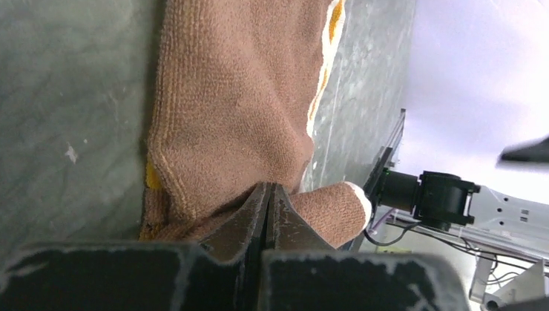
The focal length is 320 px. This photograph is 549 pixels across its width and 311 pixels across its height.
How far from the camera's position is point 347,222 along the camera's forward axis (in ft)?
0.56

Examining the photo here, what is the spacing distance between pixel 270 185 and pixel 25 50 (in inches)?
3.69

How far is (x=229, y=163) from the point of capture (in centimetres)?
13.2

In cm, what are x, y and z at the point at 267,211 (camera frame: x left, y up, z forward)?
(0.2, -1.9, 10.9)

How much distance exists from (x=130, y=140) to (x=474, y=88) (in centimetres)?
75.7

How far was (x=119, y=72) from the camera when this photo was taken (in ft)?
0.31

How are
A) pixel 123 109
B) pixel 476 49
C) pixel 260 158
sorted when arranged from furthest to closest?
pixel 476 49, pixel 260 158, pixel 123 109

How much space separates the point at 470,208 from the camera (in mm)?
464

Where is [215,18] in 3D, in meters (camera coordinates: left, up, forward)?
(0.019, 0.045, 0.105)

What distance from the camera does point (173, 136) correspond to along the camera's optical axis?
4.32 inches

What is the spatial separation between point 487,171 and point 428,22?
14.63 inches

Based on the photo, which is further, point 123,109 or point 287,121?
point 287,121

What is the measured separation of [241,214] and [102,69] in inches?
2.32

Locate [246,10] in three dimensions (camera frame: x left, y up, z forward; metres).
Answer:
(0.010, 0.055, 0.122)

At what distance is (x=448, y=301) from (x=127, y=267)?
0.03 meters

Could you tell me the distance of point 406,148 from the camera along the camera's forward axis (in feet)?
2.66

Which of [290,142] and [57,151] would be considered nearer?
[57,151]

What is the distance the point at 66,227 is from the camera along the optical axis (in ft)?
0.30

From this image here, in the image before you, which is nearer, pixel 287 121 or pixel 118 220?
pixel 118 220

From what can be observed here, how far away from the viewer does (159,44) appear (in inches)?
4.18

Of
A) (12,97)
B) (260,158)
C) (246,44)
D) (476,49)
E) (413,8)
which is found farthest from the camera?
(476,49)

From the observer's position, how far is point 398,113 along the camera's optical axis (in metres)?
0.69

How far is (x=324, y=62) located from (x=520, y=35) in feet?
2.07
